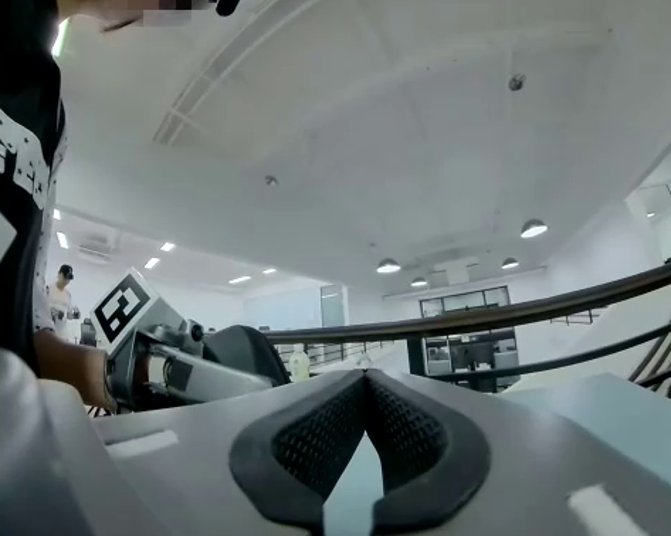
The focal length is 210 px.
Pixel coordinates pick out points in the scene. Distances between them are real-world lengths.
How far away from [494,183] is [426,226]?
6.210 feet

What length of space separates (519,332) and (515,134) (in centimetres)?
658.8

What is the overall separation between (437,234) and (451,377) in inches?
206.76

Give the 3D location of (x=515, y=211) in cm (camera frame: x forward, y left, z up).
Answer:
(406.8, -439.1, 138.6)

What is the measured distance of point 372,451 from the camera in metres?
0.376

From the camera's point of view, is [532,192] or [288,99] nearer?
[288,99]

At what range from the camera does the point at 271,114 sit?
245.8cm

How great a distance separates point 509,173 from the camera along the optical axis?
308.5 cm

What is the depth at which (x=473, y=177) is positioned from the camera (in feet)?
11.028

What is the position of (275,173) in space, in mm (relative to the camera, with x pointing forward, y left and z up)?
(3466, 1043, 1594)

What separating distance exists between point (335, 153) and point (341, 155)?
0.093 m

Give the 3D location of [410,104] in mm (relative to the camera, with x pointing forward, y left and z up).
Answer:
(2262, -923, 2156)

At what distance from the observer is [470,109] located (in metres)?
2.173

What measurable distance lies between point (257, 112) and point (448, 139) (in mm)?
2798

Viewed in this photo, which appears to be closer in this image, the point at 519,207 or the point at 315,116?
the point at 315,116

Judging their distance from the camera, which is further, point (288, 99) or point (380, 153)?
point (380, 153)

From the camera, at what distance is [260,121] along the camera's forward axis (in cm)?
254.3

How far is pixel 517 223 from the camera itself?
14.675ft

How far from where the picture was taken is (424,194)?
12.849 feet

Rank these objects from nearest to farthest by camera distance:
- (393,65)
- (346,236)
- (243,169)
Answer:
1. (393,65)
2. (243,169)
3. (346,236)

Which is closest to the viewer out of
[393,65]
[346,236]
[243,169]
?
[393,65]

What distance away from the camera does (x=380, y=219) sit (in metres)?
4.708

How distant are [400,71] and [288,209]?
9.938 feet
